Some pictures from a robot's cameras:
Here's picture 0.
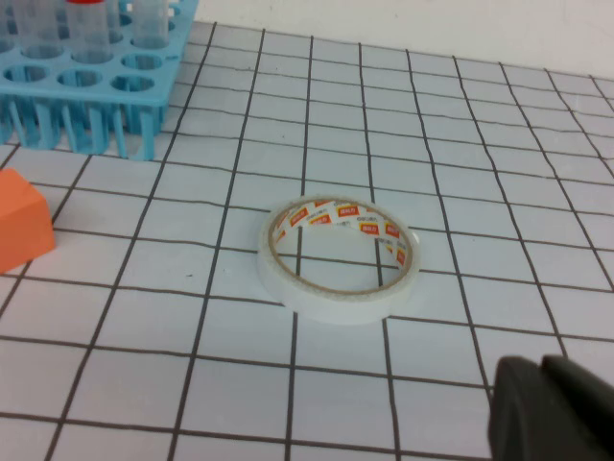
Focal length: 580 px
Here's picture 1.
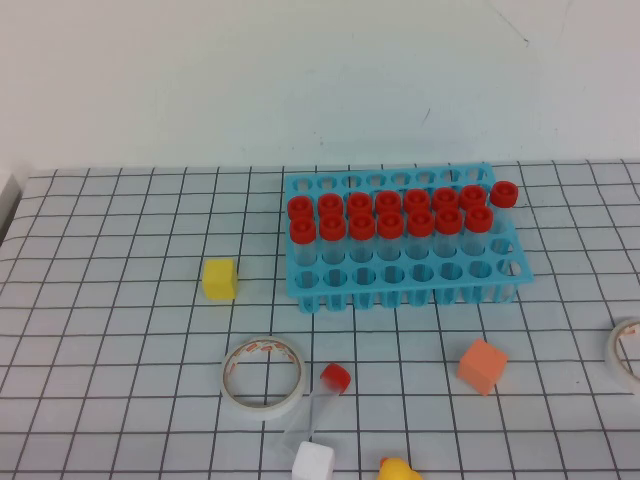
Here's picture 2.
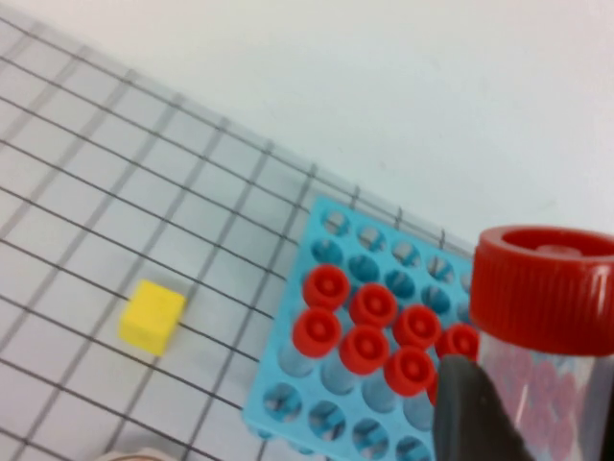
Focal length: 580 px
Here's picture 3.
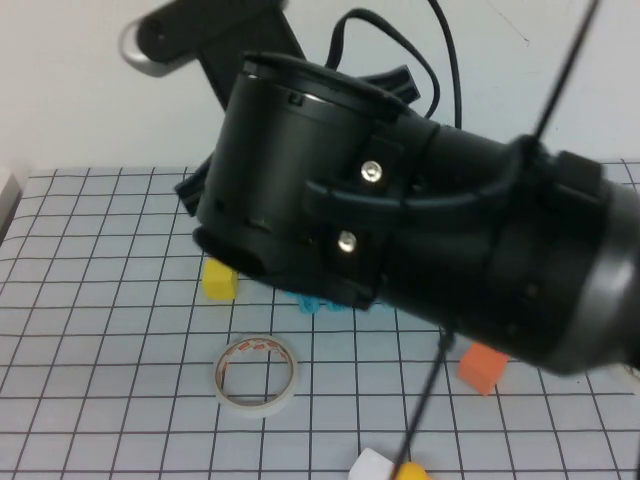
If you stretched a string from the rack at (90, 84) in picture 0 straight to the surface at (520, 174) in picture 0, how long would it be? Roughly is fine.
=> Around 0.32 metres.
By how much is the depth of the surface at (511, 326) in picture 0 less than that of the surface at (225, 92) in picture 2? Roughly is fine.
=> 0.21 metres.
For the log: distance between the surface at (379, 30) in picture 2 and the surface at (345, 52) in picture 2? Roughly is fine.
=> Around 0.04 metres.
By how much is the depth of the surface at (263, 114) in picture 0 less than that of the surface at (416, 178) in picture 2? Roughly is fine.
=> 0.07 metres.
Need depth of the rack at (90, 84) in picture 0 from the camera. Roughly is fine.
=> Around 0.40 metres.
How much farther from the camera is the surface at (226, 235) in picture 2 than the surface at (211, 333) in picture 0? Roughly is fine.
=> 0.20 metres.
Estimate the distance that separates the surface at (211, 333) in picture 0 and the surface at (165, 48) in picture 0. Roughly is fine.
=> Around 0.23 metres.
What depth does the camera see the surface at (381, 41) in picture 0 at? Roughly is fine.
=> Around 0.60 metres.
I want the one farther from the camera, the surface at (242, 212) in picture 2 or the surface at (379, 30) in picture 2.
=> The surface at (242, 212) in picture 2.
